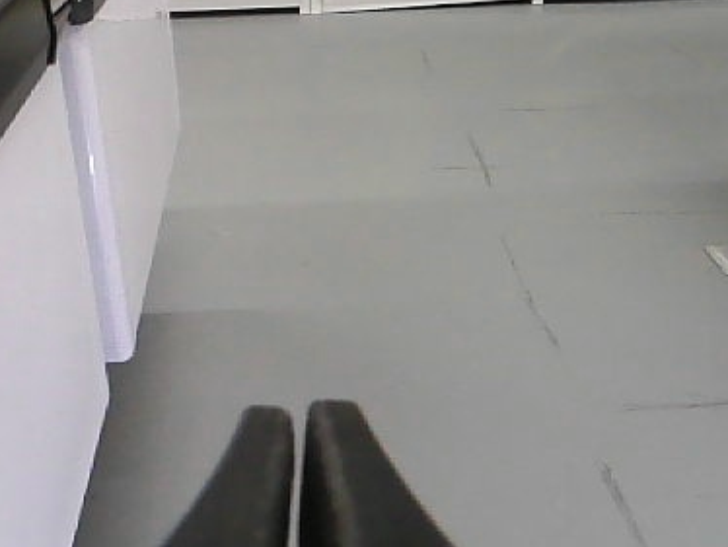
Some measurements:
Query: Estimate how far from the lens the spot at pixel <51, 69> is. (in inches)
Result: 34.4 inches
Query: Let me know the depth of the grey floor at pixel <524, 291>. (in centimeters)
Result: 196.3 centimeters
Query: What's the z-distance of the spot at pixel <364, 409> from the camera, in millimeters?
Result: 1628 millimeters
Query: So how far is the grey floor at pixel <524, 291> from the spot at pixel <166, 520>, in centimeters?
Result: 88.7 centimeters
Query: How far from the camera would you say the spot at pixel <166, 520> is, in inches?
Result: 55.4 inches
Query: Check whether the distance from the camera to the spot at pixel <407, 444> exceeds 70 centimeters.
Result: yes
